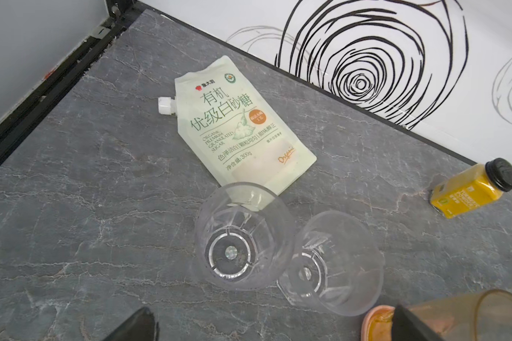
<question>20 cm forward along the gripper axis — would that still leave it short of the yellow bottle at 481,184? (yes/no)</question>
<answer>Yes.</answer>
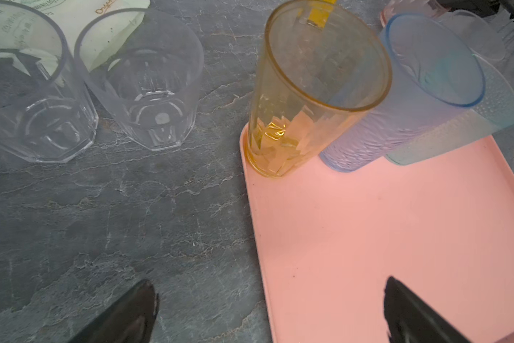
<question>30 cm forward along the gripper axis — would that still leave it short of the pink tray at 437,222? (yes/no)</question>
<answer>No.</answer>
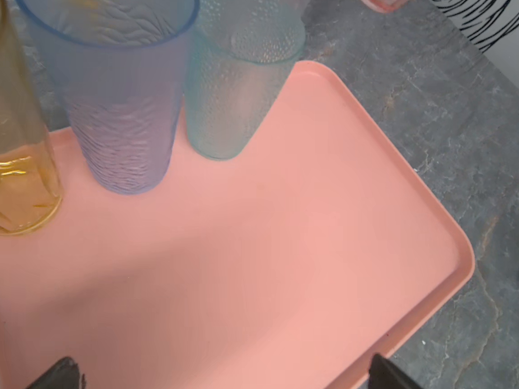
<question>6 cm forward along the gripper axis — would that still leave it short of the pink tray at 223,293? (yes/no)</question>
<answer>Yes.</answer>
